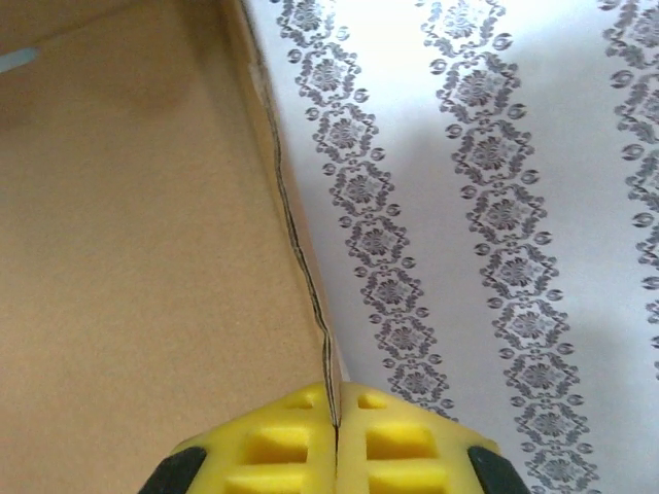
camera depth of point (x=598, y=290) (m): 0.377
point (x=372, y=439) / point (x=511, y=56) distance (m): 0.372
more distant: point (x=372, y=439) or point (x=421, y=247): point (x=421, y=247)
